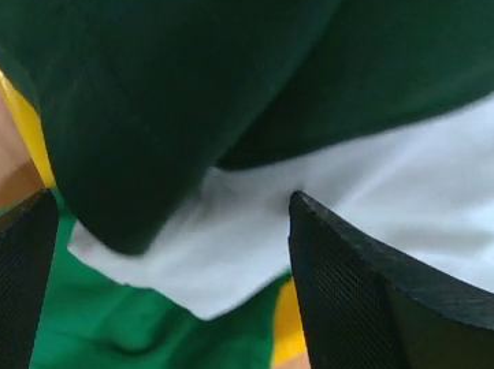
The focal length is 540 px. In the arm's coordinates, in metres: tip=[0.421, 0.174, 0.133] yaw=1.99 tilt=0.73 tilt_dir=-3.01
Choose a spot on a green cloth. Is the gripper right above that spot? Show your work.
Green cloth: at (127, 358)
Going straight down, the gripper lands at: (170, 211)
Offset right in the picture ≈ -0.005 m
Offset up in the picture ≈ -0.075 m
Picture right, in the arm's axes = (cos(yaw), sin(yaw)) = (cos(1.99), sin(1.99)) = (-0.407, 0.913)
Picture up, in the arm's axes = (-sin(yaw), cos(yaw)) = (-0.913, -0.407)
Move = offset right · picture right + offset up · picture up = -0.005 · (-0.407, 0.913) + (-0.075) · (-0.913, -0.407) = (0.071, 0.026) m
Target = tip + move = (0.421, 0.174) + (0.071, 0.026) = (0.492, 0.200) m
Distance to move = √(0.071² + 0.026²) = 0.076 m
Lined up (within 0.02 m)? 0.076 ≥ 0.02, so no
